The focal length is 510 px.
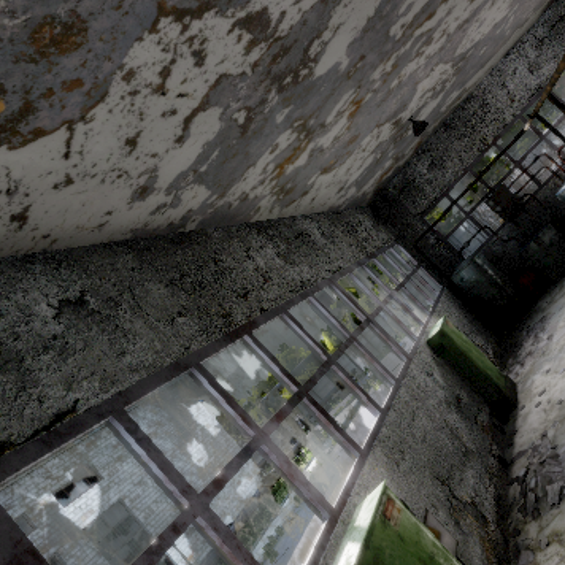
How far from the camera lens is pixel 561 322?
13.1 m

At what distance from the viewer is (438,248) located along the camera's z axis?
61.5 feet

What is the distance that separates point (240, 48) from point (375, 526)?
5173 mm

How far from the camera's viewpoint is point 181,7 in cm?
432

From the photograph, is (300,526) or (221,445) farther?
(221,445)

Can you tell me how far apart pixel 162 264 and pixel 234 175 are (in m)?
1.77

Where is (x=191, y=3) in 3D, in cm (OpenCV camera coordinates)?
(-78, -244, 436)

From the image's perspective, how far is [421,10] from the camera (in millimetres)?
7934

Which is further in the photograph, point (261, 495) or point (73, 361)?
point (261, 495)

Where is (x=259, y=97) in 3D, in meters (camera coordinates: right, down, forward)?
(-0.28, -2.44, 6.54)

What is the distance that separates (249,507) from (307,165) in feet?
89.3

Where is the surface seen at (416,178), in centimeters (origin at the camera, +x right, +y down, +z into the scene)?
(517, -401, 1858)

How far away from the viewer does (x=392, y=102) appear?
11.0 m

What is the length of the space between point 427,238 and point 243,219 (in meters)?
10.9

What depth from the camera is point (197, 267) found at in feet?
25.7

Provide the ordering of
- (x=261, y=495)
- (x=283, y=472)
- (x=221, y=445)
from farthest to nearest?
(x=221, y=445), (x=261, y=495), (x=283, y=472)

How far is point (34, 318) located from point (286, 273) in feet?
16.6

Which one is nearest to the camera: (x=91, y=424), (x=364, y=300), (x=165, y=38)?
(x=165, y=38)

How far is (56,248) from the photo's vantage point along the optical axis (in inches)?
242

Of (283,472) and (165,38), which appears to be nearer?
(165,38)

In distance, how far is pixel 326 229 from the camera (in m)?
13.5

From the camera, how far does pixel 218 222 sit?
914 centimetres

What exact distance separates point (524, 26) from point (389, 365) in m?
29.7
